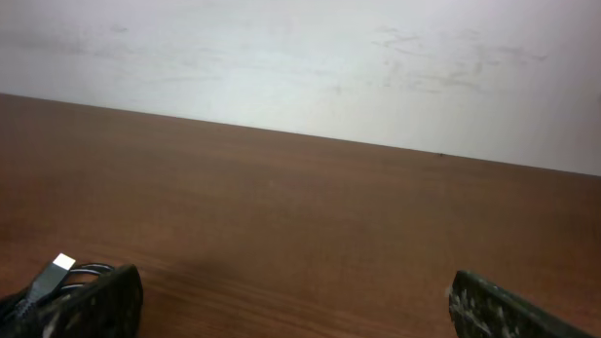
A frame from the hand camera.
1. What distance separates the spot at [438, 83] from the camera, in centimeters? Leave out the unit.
54.6
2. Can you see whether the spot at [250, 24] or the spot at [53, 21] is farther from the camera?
spot at [53, 21]
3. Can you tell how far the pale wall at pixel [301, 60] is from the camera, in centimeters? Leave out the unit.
58.1
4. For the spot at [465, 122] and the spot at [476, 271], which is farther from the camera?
spot at [465, 122]
